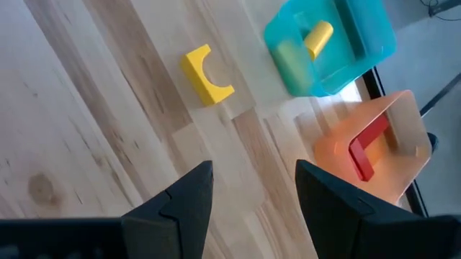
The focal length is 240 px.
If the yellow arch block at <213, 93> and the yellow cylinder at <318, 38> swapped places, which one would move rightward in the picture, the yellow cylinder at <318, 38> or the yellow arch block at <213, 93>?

the yellow arch block

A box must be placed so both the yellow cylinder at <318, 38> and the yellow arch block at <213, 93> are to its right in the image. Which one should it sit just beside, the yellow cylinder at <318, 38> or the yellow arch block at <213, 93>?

the yellow arch block

